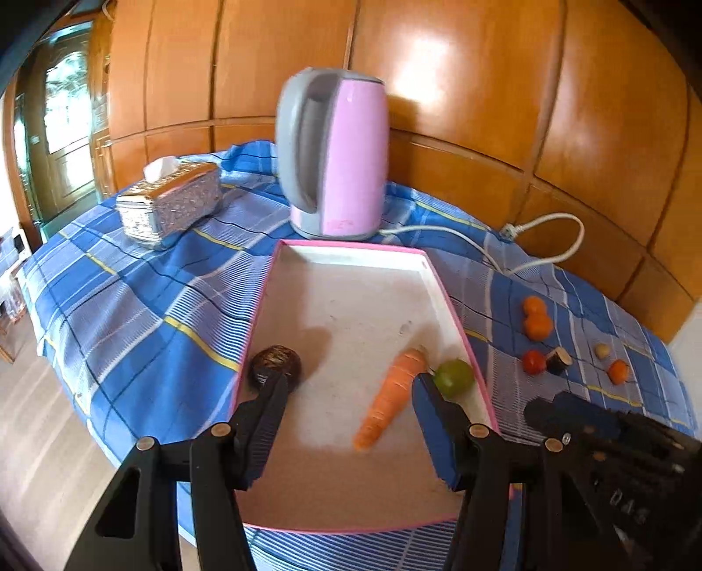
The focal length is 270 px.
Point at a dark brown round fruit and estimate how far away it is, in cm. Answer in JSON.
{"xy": [277, 365], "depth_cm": 19.5}
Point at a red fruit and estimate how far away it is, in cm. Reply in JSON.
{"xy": [533, 361], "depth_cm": 24.3}
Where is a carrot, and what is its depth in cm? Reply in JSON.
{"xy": [391, 398], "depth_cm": 18.7}
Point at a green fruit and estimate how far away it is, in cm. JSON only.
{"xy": [456, 378], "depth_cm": 20.1}
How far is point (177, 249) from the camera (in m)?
0.339
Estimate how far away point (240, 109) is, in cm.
49.8
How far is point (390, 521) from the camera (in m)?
0.137
